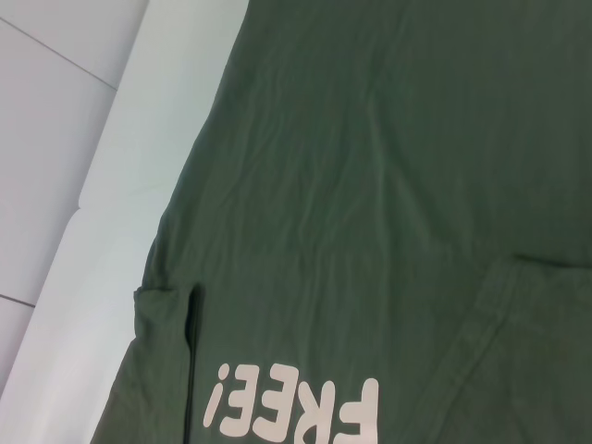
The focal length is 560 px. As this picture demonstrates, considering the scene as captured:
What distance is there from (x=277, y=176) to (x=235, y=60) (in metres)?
0.210

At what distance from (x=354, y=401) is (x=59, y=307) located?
54.3 centimetres

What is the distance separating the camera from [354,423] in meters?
0.357

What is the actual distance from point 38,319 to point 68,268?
0.086 metres

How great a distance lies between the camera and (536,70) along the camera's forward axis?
1.211ft

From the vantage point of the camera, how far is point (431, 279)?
14.17 inches

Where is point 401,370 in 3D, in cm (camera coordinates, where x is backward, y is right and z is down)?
(-34.9, 6.2, 9.1)

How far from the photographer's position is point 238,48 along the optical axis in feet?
2.211

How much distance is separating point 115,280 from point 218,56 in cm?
31.2

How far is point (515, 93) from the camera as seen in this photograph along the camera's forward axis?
14.71 inches

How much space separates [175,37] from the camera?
0.866 metres

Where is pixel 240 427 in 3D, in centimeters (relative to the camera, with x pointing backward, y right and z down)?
(-42.8, -4.7, 15.5)

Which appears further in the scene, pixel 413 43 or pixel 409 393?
pixel 413 43

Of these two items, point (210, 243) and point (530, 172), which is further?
point (210, 243)

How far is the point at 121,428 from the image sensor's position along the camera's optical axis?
52.8cm

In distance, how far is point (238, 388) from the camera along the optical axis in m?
0.447

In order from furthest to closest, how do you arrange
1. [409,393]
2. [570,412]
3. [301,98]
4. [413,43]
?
1. [301,98]
2. [413,43]
3. [409,393]
4. [570,412]
